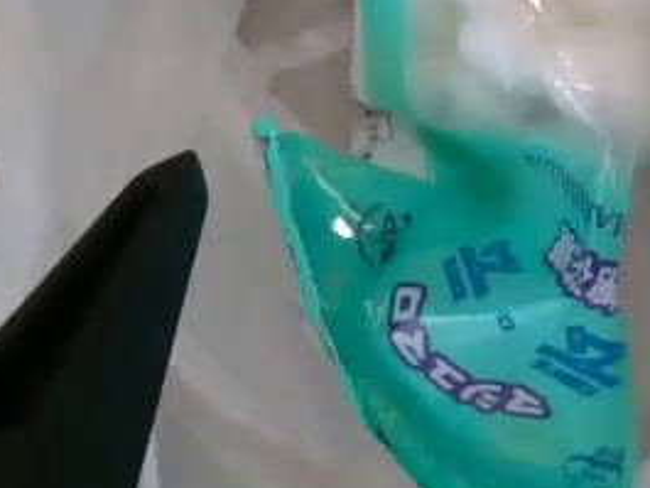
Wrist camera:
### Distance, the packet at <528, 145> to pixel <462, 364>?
4.9 cm

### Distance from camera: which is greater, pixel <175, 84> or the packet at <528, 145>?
pixel <175, 84>

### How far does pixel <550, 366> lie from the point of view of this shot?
13.9 cm

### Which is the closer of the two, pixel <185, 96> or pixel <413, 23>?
pixel <413, 23>

